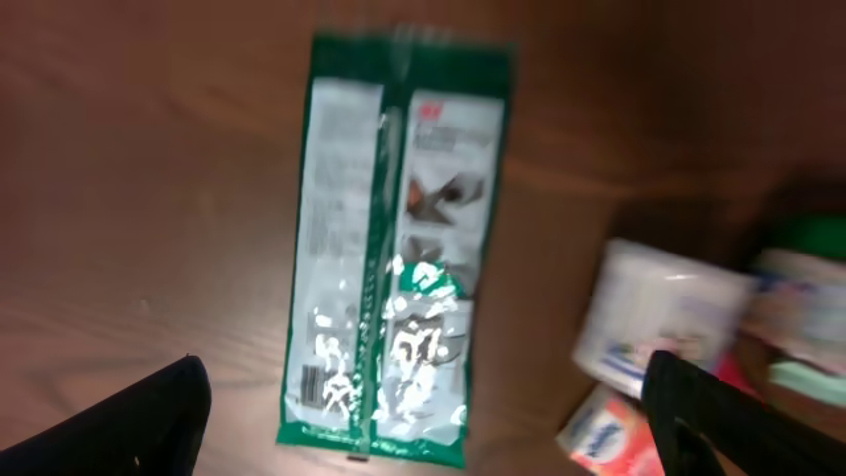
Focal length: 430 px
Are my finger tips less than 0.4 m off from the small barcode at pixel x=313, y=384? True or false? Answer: true
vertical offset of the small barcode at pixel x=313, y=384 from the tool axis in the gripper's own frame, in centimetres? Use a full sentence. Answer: The TCP, moving up or down in gripper coordinates to center on the small barcode at pixel x=313, y=384, needs to go 15.6 cm down.
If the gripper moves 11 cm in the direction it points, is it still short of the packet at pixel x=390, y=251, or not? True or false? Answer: true
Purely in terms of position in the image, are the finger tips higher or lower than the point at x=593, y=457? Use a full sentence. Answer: The finger tips are higher in the image.
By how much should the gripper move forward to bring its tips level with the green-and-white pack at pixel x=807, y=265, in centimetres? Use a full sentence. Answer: Only counting the approach direction, the green-and-white pack at pixel x=807, y=265 is forward of the fingertip plane by 15.2 cm.
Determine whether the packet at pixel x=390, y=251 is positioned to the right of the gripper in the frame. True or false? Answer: false
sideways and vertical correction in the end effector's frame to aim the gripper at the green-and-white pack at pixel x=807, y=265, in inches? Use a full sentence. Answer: The sideways and vertical offset from the gripper's axis to the green-and-white pack at pixel x=807, y=265 is 9.0 in right and 1.9 in down.
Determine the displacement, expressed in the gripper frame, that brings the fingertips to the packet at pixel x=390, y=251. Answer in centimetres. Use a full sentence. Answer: In the end effector's own frame, reaching the packet at pixel x=390, y=251 takes a move of 2.1 cm left, 5.9 cm down and 18.8 cm forward.
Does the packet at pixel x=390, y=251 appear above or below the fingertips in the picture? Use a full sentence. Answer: In the picture, the packet at pixel x=390, y=251 is above the fingertips.
